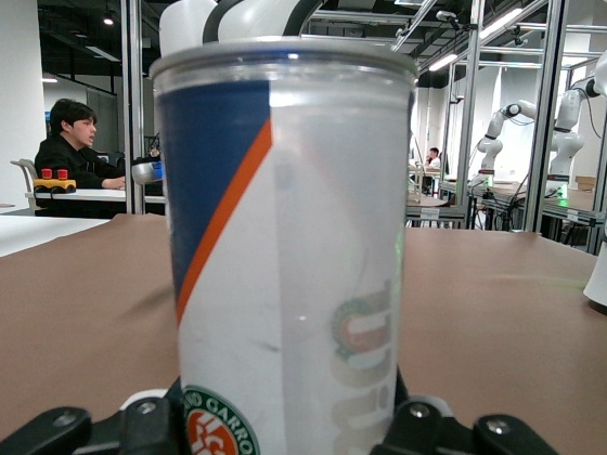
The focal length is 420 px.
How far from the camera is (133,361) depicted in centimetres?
38.9

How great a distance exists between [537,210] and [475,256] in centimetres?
44.8

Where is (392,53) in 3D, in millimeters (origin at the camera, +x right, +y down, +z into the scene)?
(20, -39, 92)

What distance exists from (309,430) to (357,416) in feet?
0.041

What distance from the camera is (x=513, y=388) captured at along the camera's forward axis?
354 mm

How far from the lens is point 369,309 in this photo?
0.332ft

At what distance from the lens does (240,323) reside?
0.323 feet

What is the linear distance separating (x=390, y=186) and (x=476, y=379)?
333 mm

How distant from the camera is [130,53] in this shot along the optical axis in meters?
1.151

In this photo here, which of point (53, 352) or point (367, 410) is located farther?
point (53, 352)

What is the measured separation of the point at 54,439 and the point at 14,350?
374 millimetres

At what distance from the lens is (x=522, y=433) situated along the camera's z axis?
101mm

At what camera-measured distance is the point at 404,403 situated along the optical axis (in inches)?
4.66

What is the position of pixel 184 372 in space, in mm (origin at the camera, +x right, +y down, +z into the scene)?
(-31, 38, 113)

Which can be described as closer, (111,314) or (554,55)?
(111,314)

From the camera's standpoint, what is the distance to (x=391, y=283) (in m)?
0.105

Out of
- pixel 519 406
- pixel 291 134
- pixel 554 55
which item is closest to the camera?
pixel 291 134
